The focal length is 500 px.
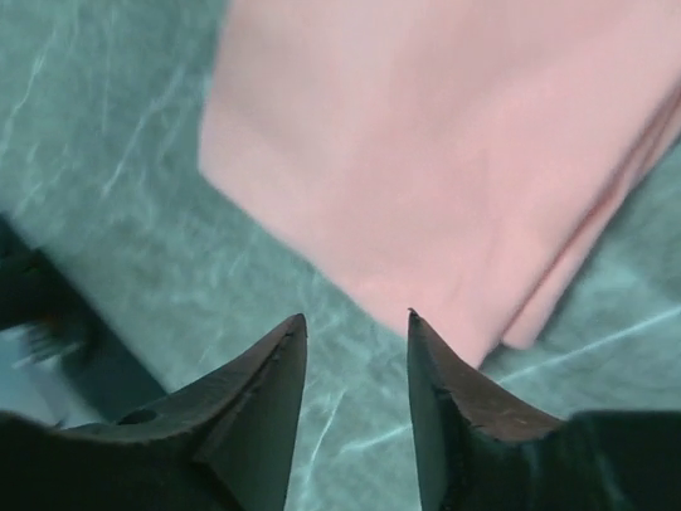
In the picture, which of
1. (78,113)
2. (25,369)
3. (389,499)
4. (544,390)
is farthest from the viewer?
(25,369)

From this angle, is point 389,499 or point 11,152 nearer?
point 389,499

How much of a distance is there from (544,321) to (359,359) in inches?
4.87

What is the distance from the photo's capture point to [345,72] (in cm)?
25.1

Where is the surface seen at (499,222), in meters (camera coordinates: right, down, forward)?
(0.074, -0.015, 0.225)

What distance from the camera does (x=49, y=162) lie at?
1.590 ft

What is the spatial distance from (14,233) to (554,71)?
0.566m

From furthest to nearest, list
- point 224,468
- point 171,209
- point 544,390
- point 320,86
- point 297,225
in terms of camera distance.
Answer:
point 171,209
point 297,225
point 320,86
point 544,390
point 224,468

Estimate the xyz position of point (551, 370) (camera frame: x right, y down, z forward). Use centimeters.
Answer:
(10.5, 5.7, 23.7)

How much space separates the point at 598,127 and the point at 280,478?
0.585ft

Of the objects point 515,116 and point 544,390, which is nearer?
point 515,116

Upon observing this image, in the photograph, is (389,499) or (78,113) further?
(78,113)

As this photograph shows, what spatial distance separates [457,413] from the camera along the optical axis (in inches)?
2.97

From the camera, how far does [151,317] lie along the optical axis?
0.440 metres

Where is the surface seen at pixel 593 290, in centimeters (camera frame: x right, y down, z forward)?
(11.5, 1.6, 21.8)

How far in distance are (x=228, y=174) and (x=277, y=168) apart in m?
0.041

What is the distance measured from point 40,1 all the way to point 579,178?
0.458 meters

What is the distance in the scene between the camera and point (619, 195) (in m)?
0.196

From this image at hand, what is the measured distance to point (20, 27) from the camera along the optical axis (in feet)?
1.511

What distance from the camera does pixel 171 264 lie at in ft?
1.329

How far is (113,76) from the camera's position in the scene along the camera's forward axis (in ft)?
1.298

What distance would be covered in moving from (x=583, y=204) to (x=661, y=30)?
2.74 inches

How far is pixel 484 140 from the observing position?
22.3 cm
